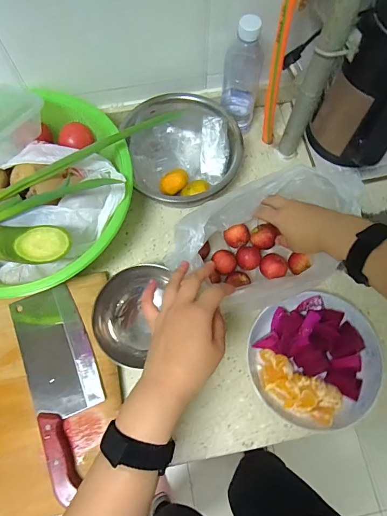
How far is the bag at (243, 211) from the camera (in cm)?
52.9
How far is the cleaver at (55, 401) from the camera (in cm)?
51.2
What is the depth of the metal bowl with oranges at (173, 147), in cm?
62.1
